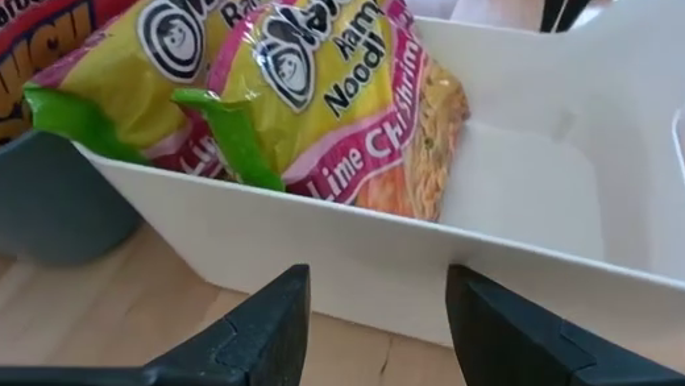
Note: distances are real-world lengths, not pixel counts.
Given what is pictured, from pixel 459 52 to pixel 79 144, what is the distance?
0.550 ft

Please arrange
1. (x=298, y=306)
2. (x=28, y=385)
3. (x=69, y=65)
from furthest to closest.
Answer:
(x=69, y=65), (x=298, y=306), (x=28, y=385)

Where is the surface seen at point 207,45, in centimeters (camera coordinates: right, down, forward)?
(-3.9, -4.2, 12.3)

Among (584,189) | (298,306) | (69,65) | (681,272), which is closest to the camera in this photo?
(298,306)

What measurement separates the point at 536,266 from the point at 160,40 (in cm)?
10.9

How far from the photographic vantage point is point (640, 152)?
183 mm

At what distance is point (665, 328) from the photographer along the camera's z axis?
0.103 meters

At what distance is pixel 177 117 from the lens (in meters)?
0.117

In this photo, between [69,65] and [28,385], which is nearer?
[28,385]

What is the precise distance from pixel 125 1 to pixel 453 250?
145 mm

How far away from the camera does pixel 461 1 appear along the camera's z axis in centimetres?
32.2

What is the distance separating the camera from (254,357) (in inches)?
2.39

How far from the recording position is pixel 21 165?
0.420ft

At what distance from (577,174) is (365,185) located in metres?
0.140

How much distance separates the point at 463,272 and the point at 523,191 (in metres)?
0.126

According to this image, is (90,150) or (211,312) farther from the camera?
(211,312)

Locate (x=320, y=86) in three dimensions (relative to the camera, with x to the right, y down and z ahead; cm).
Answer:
(-0.7, -3.2, 12.9)

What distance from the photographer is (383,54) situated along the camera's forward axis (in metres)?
0.153

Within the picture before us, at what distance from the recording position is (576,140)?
0.727 ft

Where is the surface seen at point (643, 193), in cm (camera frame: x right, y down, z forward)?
(12.4, 0.0, 17.5)

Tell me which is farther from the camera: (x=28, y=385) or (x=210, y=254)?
(x=210, y=254)

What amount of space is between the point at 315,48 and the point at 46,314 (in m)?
0.157

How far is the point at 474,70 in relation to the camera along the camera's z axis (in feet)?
0.697
